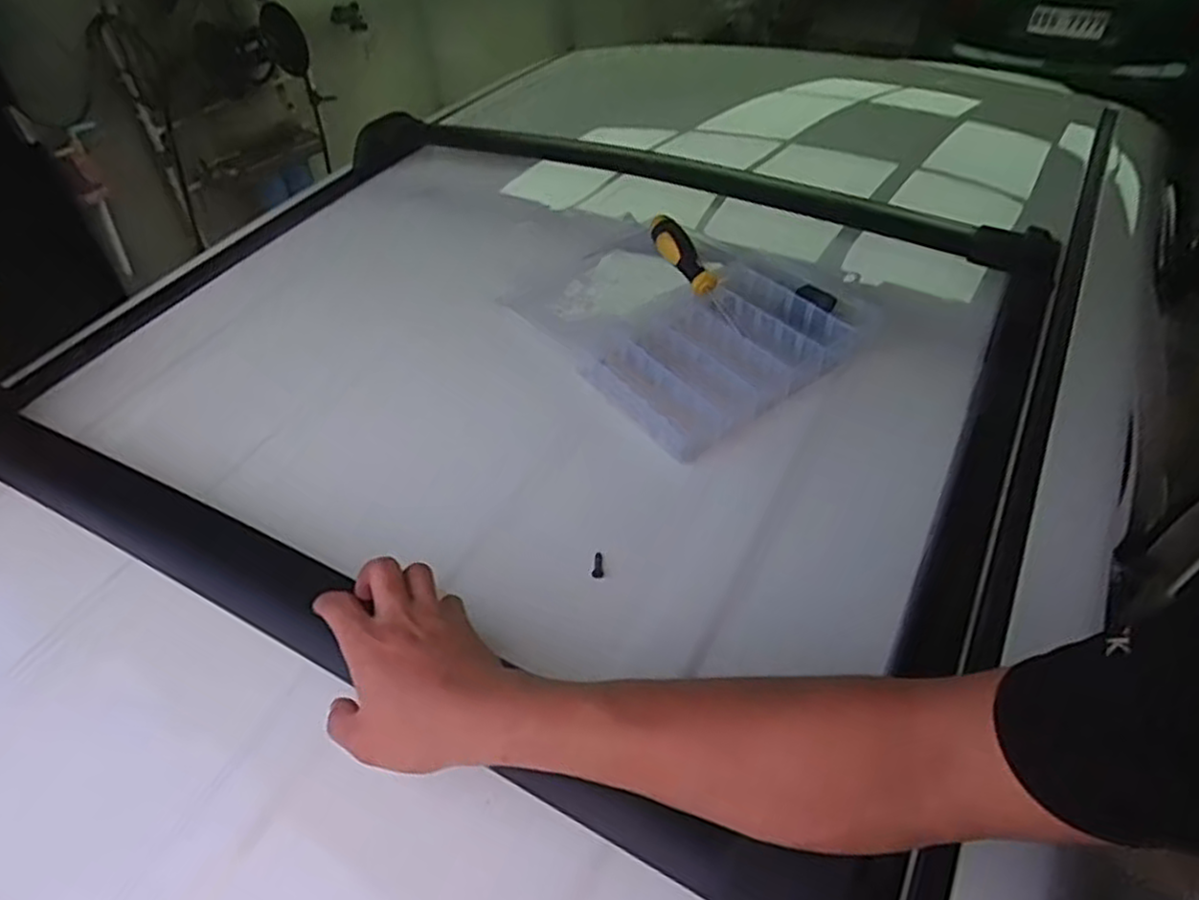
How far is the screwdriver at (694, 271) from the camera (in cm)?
80.4
